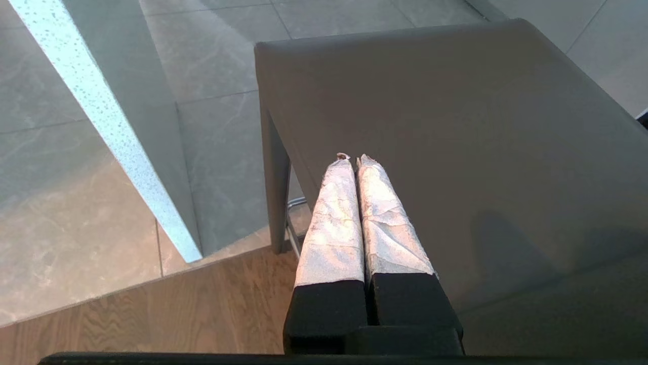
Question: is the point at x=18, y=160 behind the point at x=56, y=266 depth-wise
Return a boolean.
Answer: True

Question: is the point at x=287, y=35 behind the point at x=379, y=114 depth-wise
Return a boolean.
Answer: True

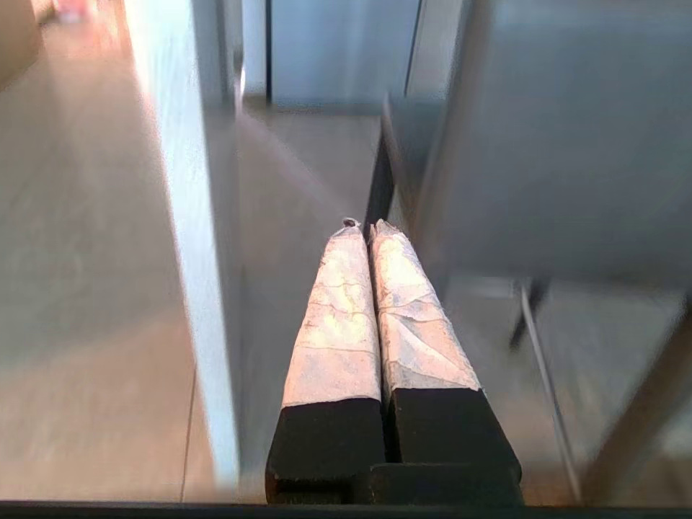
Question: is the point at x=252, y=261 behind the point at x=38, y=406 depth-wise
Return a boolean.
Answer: True

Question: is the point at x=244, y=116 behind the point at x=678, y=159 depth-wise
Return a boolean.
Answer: True

